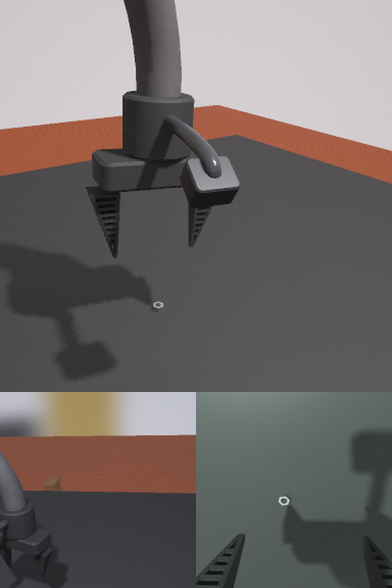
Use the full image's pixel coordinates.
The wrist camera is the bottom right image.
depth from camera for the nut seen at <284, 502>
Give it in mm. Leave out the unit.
282

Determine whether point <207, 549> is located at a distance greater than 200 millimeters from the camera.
Yes

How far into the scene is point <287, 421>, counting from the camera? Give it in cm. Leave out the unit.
23.0

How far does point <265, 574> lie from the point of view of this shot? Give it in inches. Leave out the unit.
14.5

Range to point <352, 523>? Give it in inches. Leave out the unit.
11.9

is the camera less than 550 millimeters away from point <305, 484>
Yes

